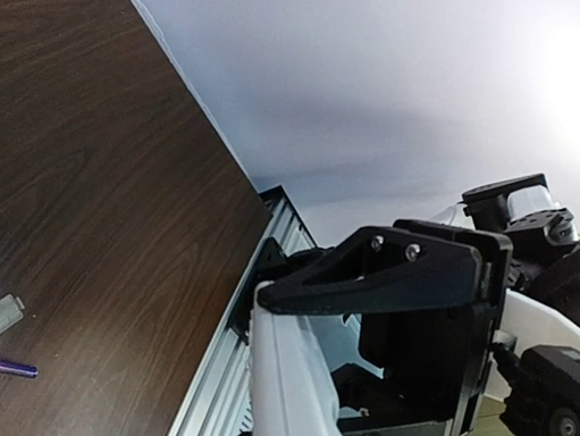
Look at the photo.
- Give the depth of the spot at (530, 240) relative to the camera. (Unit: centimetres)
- It's roughly 22.9 centimetres from the lens.
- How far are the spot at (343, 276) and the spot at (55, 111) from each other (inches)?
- I get 15.3 inches.
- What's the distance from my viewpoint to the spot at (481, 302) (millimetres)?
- Around 142 millimetres.
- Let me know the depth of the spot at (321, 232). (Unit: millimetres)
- Roughly 801 millimetres.
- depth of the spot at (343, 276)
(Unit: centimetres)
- Approximately 15.7 centimetres.
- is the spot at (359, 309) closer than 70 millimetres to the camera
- No
